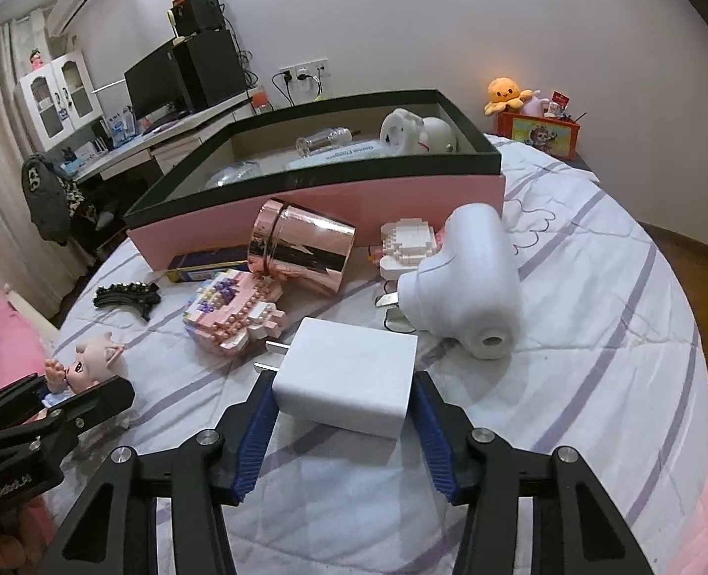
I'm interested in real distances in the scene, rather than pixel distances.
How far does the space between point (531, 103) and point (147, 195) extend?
4.064 feet

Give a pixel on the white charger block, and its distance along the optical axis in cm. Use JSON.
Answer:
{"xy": [348, 378], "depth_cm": 10.5}

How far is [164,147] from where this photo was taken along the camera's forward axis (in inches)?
39.52

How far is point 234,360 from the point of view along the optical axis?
151 mm

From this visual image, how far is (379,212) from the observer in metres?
0.18

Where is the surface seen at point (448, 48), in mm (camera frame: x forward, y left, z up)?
(940, -401, 997)

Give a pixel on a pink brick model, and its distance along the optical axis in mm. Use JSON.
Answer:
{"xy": [234, 310], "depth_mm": 147}

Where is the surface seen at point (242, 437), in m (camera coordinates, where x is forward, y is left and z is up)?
(0.073, 0.030, -0.041)

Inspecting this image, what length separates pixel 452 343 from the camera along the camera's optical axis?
0.453ft

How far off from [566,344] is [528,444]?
56 mm

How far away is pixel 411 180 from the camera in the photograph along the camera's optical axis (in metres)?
0.16

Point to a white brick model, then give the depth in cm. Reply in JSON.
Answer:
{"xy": [405, 250], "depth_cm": 15.5}

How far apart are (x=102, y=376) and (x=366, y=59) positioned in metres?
1.43

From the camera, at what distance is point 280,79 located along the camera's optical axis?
47.47 inches

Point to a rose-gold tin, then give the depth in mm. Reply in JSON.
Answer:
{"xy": [298, 255], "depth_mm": 153}

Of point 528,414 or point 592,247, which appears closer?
point 528,414

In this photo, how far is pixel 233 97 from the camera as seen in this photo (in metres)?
1.11

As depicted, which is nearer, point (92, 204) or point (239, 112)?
point (239, 112)

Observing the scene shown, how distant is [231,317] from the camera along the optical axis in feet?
0.47

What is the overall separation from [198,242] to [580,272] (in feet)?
0.86
